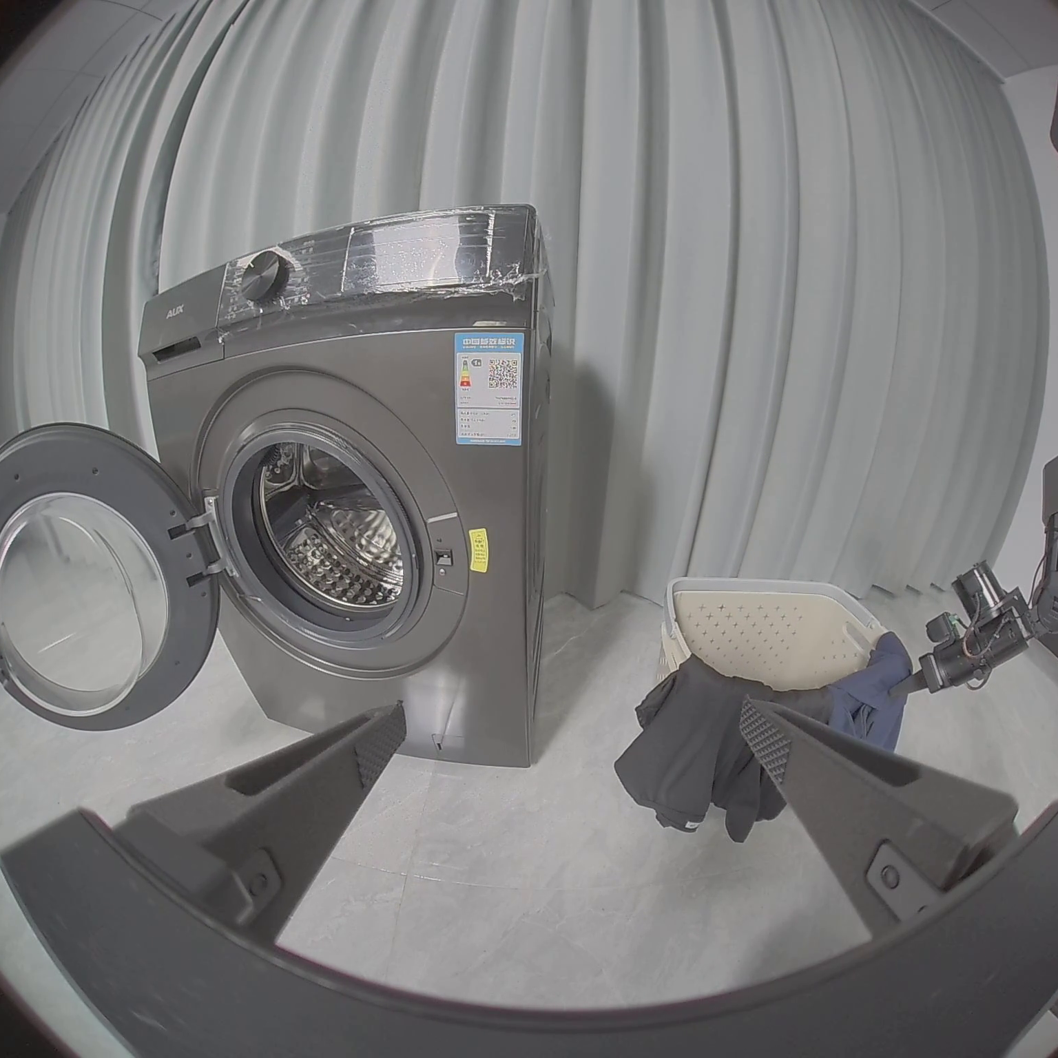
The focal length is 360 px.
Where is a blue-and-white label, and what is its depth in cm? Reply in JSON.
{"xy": [490, 358], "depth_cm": 32.4}
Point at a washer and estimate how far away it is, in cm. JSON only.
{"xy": [348, 387], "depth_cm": 33.8}
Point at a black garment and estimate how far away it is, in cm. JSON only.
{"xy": [692, 758], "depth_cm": 39.9}
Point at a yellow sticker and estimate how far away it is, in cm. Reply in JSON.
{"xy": [476, 534], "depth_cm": 40.0}
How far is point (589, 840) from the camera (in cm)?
49.1
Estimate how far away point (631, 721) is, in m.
0.74
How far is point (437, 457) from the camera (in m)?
0.37
